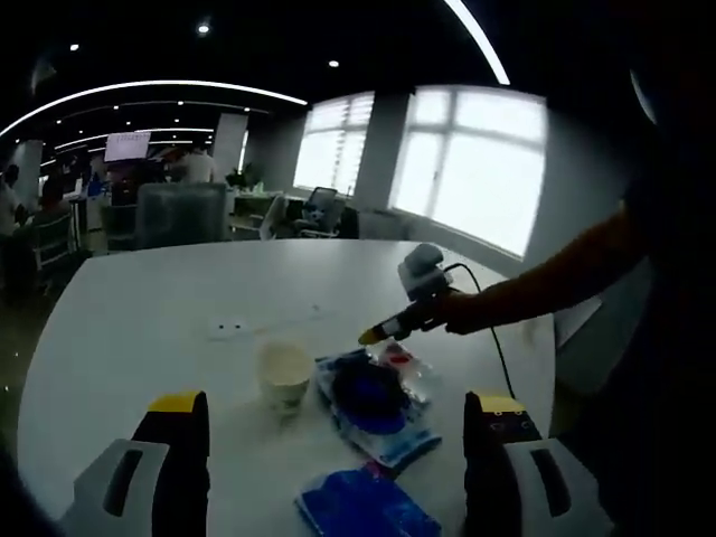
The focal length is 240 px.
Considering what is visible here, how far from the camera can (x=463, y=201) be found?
7.069 feet

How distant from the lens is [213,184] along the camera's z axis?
0.88 meters

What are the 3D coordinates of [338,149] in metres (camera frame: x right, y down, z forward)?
(-0.134, -2.167, 3.437)

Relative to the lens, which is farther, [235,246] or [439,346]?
[235,246]

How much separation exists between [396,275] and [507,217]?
5.792ft

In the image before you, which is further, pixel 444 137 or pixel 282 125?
pixel 282 125

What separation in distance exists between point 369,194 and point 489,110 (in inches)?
75.78

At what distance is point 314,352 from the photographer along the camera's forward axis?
41.0 cm

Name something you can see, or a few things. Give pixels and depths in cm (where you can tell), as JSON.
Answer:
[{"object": "grey mesh chair", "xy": [179, 215]}, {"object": "paper cup", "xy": [283, 375], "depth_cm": 25.4}]

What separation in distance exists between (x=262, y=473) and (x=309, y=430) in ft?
0.30

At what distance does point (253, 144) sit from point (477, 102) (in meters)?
5.24

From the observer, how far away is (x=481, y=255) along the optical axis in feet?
6.73

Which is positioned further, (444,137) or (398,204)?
(398,204)

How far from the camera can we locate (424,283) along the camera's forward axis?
13.09 inches

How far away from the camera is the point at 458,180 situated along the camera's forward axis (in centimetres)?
215.1

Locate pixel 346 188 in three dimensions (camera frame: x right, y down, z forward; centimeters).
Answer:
(-0.6, -142.7, 341.8)

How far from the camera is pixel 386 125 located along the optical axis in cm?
263.7

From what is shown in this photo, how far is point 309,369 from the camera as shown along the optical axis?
270 millimetres
